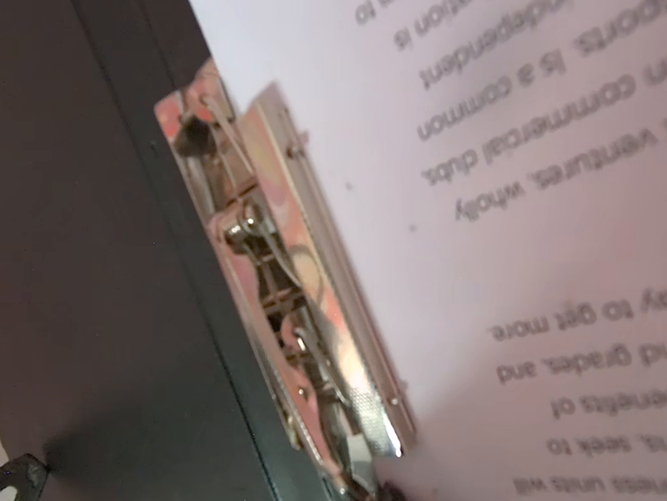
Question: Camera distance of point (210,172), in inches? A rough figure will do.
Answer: Its depth is about 4 in.

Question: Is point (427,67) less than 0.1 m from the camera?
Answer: Yes.

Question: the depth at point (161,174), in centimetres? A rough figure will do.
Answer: Approximately 11 cm.

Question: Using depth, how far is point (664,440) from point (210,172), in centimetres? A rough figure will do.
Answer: It's about 10 cm.

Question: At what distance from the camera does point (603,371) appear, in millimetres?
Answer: The depth is 59 mm.

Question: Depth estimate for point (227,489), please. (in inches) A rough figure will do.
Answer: Roughly 5 in.

